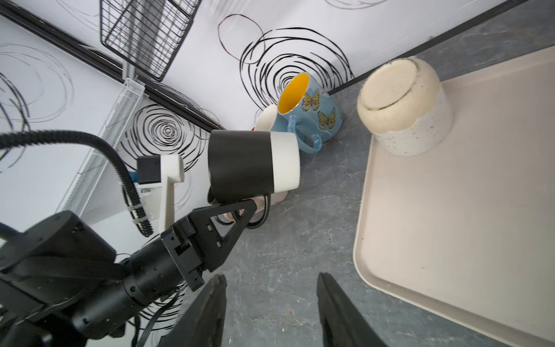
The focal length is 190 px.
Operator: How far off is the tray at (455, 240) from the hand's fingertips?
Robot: around 23.0 cm
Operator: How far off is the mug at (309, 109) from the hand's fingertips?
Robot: around 30.6 cm
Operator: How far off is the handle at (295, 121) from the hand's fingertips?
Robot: around 29.6 cm
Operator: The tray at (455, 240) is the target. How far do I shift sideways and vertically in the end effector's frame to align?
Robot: 20.1 cm right, 6.7 cm down
